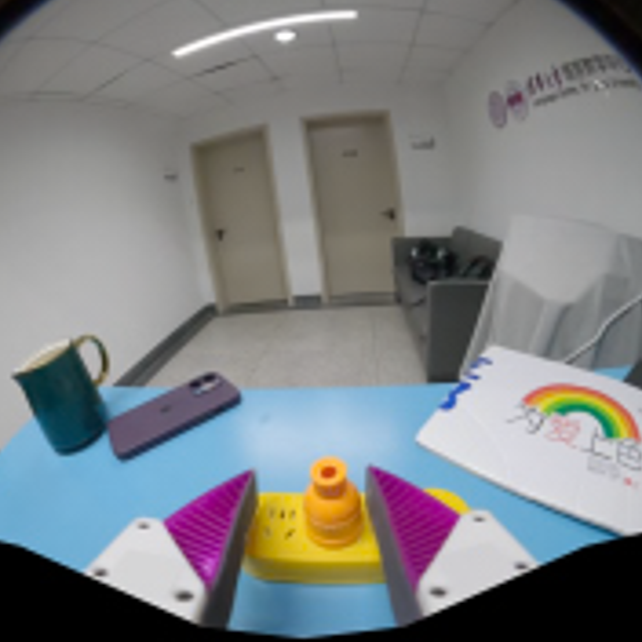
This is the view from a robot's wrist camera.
Comparing the point at (x=399, y=257) and the point at (x=249, y=300), the more distant object is the point at (x=249, y=300).
The vector from the point at (x=333, y=610) to the point at (x=399, y=257) has a length of 3.16 meters.
Of the point at (x=348, y=508) and the point at (x=370, y=96), the shallower in depth is the point at (x=348, y=508).
The estimated depth of the point at (x=140, y=377) from the camera is 2.23 meters.
